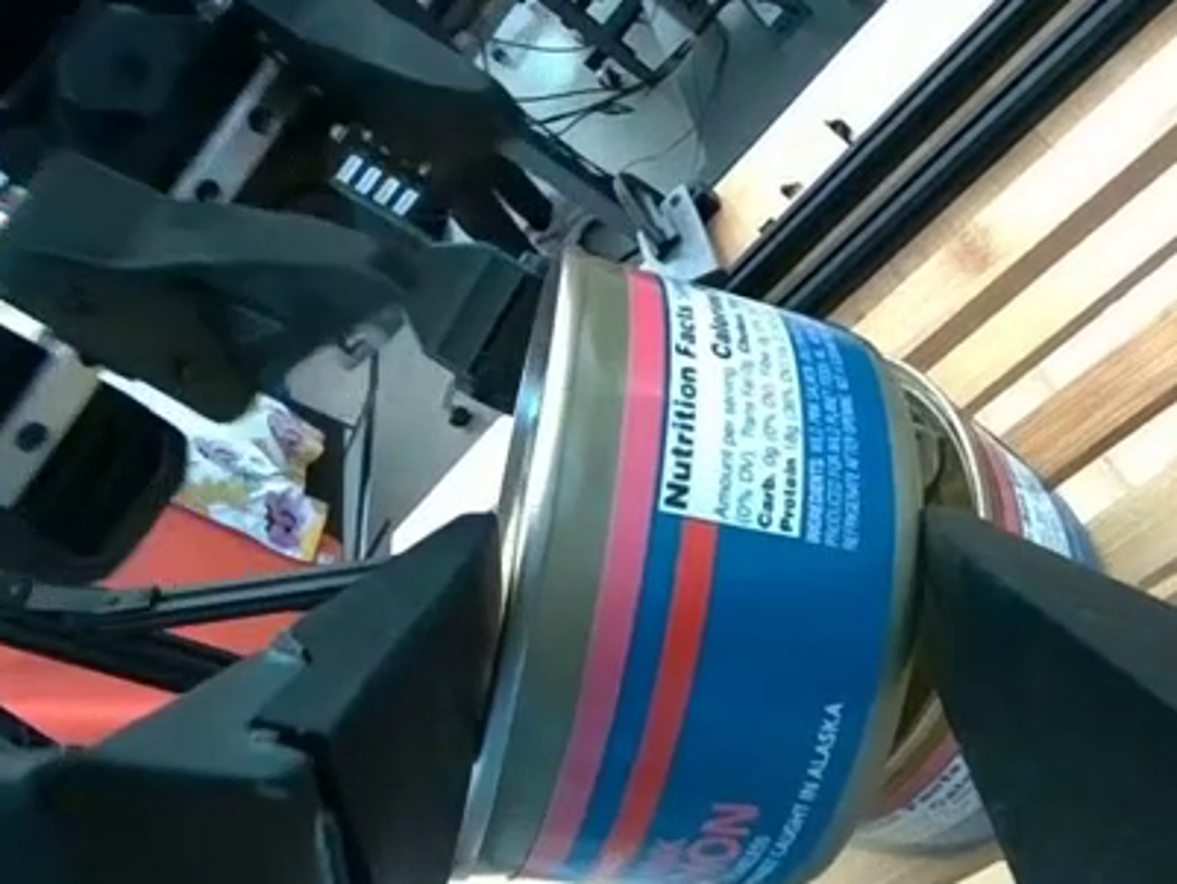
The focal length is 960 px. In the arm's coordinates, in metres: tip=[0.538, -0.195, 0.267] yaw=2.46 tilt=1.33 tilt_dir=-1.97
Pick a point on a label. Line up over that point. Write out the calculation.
Label: pixel (723, 580)
Where the gripper would land: (701, 571)
Gap right in the picture ≈ 0.007 m
Gap up in the picture ≈ -0.007 m
Picture right, in the arm's axes = (cos(yaw), sin(yaw)) = (cos(2.46), sin(2.46)) = (-0.777, 0.630)
Picture up, in the arm's axes = (-sin(yaw), cos(yaw)) = (-0.630, -0.777)
Move = gap right · picture right + gap up · picture up = 0.007 · (-0.777, 0.630) + (-0.007) · (-0.630, -0.777) = (-0.001, 0.010) m
New position = tip + move = (0.538, -0.195) + (-0.001, 0.010) = (0.537, -0.185) m
Length of the move = √((-0.001)² + 0.010²) = 0.010 m
Lined up before moving (within 0.02 m)? 0.010 < 0.02, so yes
